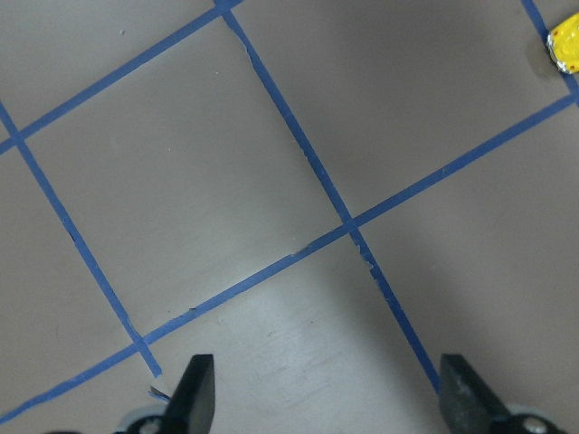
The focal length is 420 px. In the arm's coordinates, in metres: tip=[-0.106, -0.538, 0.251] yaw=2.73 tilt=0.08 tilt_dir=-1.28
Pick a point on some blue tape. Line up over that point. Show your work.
Blue tape: at (49, 192)
Going straight down, the gripper lands at: (317, 264)
Error right in the picture ≈ -0.267 m
Error up in the picture ≈ 0.076 m
Picture right, in the arm's axes = (cos(yaw), sin(yaw)) = (cos(2.73), sin(2.73)) = (-0.916, 0.400)
Picture up, in the arm's axes = (-sin(yaw), cos(yaw)) = (-0.400, -0.916)
Move = error right × picture right + error up × picture up = -0.267 × (-0.916, 0.400) + 0.076 × (-0.400, -0.916) = (0.214, -0.176) m
Target = tip + move = (-0.106, -0.538) + (0.214, -0.176) = (0.108, -0.714) m
Distance to move = √(0.214² + (-0.176)²) = 0.277 m
Lined up before the move (within 0.02 m)? 0.277 ≥ 0.02, so no
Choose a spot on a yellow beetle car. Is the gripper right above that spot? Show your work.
Yellow beetle car: at (564, 36)
Going straight down, the gripper lands at: (317, 264)
Error right in the picture ≈ 0.227 m
Error up in the picture ≈ 0.210 m
Picture right, in the arm's axes = (cos(yaw), sin(yaw)) = (cos(2.73), sin(2.73)) = (-0.916, 0.400)
Picture up, in the arm's axes = (-sin(yaw), cos(yaw)) = (-0.400, -0.916)
Move = error right × picture right + error up × picture up = 0.227 × (-0.916, 0.400) + 0.210 × (-0.400, -0.916) = (-0.292, -0.102) m
Target = tip + move = (-0.106, -0.538) + (-0.292, -0.102) = (-0.398, -0.640) m
Distance to move = √((-0.292)² + (-0.102)²) = 0.309 m
Lined up (within 0.02 m)? 0.309 ≥ 0.02, so no
